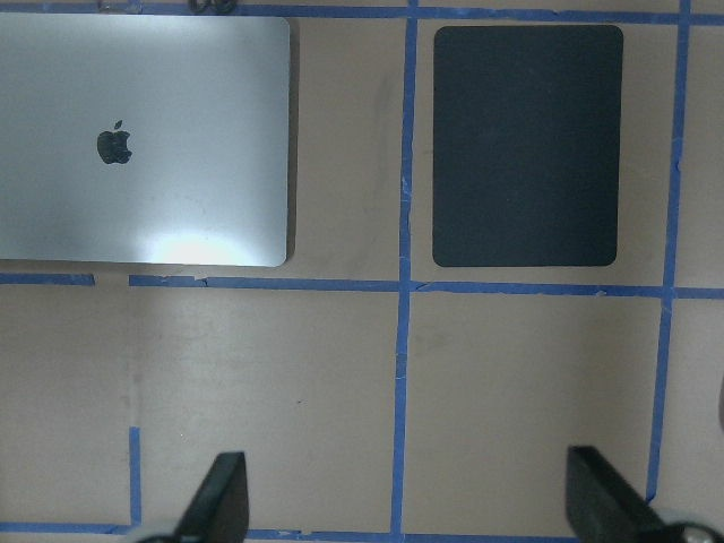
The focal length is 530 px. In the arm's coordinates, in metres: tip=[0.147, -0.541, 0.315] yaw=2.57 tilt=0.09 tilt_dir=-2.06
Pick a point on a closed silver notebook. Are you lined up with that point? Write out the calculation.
Closed silver notebook: at (204, 136)
Going straight down, the gripper lands at: (382, 327)
Gap right in the picture ≈ -0.150 m
Gap up in the picture ≈ 0.174 m
Picture right, in the arm's axes = (cos(yaw), sin(yaw)) = (cos(2.57), sin(2.57)) = (-0.841, 0.541)
Picture up, in the arm's axes = (-sin(yaw), cos(yaw)) = (-0.541, -0.841)
Move = gap right × picture right + gap up × picture up = -0.150 × (-0.841, 0.541) + 0.174 × (-0.541, -0.841) = (0.032, -0.227) m
Goal = tip + move = (0.147, -0.541) + (0.032, -0.227) = (0.179, -0.768) m
Distance to move = √(0.032² + (-0.227)²) = 0.229 m
Lined up (within 0.02 m)? 0.229 ≥ 0.02, so no
